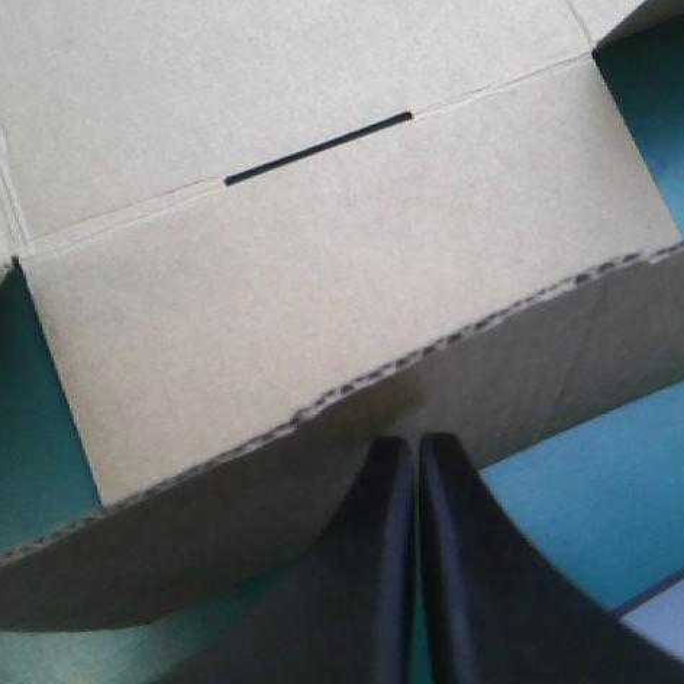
L/R offset to the box at x=471, y=267 ... 0.017 m right
the box at x=471, y=267 offset above or below gripper aim (wrist camera) ... 0.008 m up
